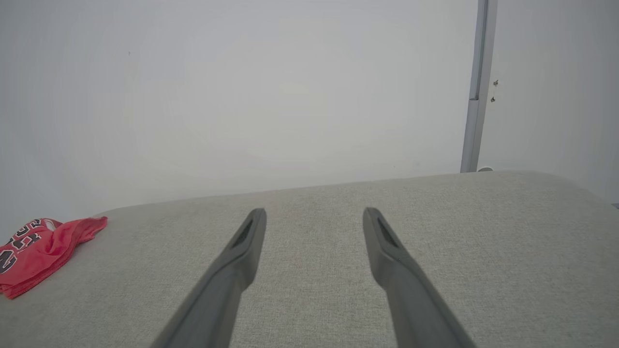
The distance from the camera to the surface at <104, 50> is 57.4 cm.
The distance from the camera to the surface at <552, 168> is 62.3 cm.
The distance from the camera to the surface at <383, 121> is 57.5 cm.
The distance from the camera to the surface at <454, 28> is 47.4 cm.
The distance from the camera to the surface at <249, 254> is 8.6 cm.
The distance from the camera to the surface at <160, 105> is 62.1 cm.
